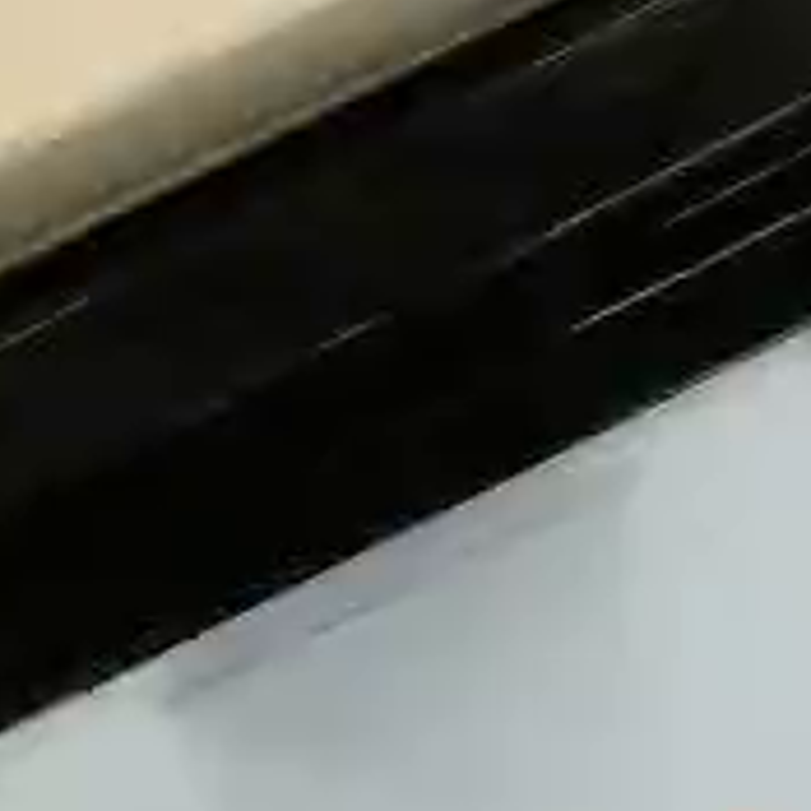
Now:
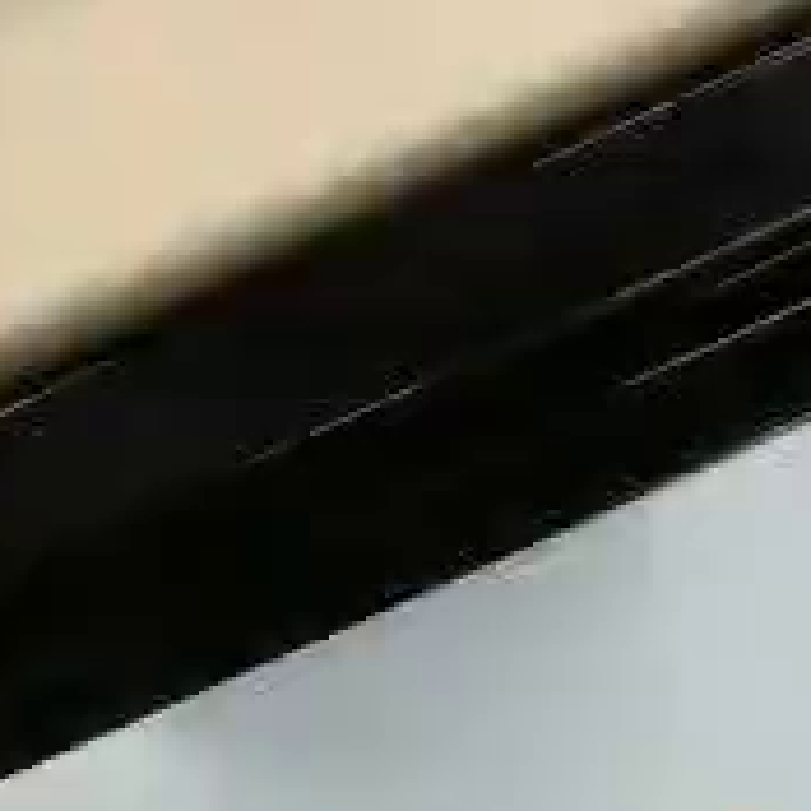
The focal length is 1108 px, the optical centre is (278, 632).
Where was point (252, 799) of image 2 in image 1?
[244, 770]
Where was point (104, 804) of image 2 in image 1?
[96, 776]
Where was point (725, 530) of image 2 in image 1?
[714, 497]
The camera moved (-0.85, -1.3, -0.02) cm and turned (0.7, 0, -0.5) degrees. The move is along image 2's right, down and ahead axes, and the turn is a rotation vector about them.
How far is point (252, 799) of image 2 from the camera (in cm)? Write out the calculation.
Same point in image 1: (244, 770)
Lens distortion: small
Without the rotation = (244, 770) rotated by (-0.7, 0, 0.5) degrees = (243, 783)
Shift in y = 783 - 799 = -16 px
Pixels from centre = 783 - 632 = 151 px
Depth = (focal length * move down - pixels from centre * move ahead) / shift = (1108 * (-1.3) - 151 * (-0.02)) / (-16) = (-1440.4 - (-3.02)) / (-16) = -1437.38 / (-16) = 89.8 cm
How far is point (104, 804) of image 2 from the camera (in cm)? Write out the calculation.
Same point in image 1: (96, 776)
Lens distortion: small
Without the rotation = (96, 776) rotated by (-0.7, 0, 0.5) degrees = (94, 788)
Shift in y = 788 - 804 = -16 px
Pixels from centre = 788 - 632 = 156 px
Depth = (focal length * move down - pixels from centre * move ahead) / shift = (1108 * (-1.3) - 156 * (-0.02)) / (-16) = (-1440.4 - (-3.12)) / (-16) = -1437.28 / (-16) = 89.8 cm
